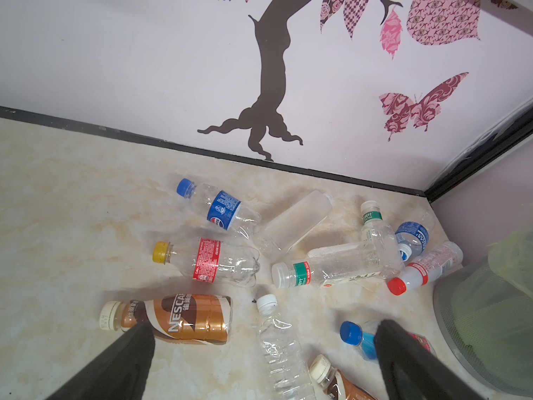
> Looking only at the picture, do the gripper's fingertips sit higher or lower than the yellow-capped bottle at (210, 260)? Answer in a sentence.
In the picture, the gripper's fingertips appear lower than the yellow-capped bottle at (210, 260).
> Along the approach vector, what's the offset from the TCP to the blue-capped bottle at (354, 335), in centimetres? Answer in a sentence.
For the fingertips to be even with the blue-capped bottle at (354, 335), the arm must advance 18.4 centimetres.
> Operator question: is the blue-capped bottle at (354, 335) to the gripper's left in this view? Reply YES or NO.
NO
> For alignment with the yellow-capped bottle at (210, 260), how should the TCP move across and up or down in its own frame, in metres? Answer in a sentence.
The in-plane displacement from the gripper axis to the yellow-capped bottle at (210, 260) amounts to 0.074 metres left and 0.140 metres down.
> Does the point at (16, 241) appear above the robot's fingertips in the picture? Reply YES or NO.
YES.
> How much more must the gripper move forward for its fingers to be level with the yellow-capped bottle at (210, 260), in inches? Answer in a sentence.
The forward offset of the yellow-capped bottle at (210, 260) from the gripper's fingertips along the tool axis is 8.4 inches.
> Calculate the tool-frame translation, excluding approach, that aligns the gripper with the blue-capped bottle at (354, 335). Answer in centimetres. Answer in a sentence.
The in-plane displacement from the gripper axis to the blue-capped bottle at (354, 335) amounts to 14.9 centimetres right and 25.9 centimetres down.
